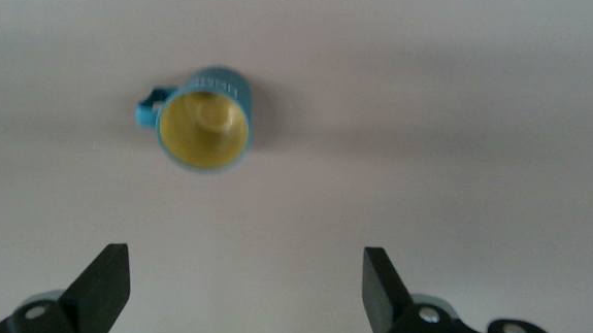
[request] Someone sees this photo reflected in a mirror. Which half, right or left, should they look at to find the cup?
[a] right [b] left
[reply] [a] right
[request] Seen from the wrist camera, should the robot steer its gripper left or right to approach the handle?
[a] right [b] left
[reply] [b] left
